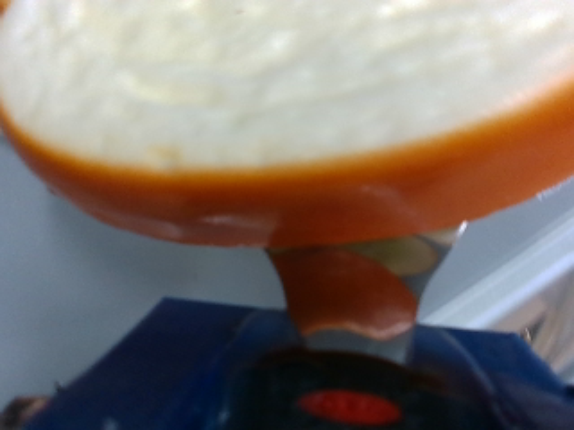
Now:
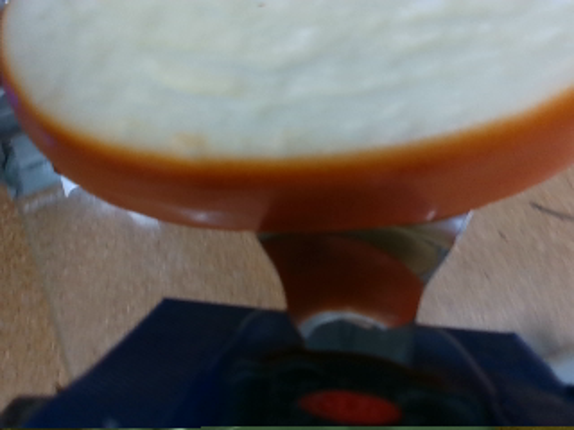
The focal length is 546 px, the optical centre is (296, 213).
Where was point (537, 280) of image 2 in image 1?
out of view
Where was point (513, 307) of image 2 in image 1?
out of view
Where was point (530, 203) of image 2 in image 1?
out of view
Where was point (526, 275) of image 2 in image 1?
out of view
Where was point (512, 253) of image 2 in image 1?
out of view
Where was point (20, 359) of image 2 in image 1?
out of view
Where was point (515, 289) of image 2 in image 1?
out of view
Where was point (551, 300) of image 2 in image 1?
out of view
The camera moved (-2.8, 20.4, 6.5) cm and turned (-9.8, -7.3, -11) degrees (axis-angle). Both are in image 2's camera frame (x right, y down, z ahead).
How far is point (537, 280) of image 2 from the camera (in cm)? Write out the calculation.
Match in image 1: out of view, so can't triangulate
Depth ~ 26.1 cm
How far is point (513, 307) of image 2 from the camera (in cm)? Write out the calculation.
Match in image 1: out of view, so can't triangulate
Depth ~ 25.9 cm
